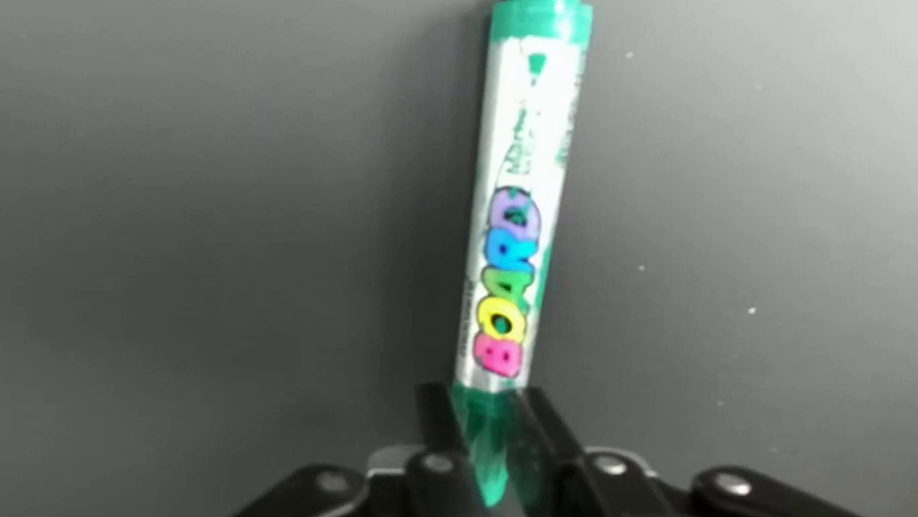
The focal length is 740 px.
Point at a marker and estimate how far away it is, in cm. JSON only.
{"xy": [542, 19], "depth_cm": 13.9}
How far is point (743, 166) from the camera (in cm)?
17.0
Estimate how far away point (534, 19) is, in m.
0.14
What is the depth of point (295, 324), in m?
0.18
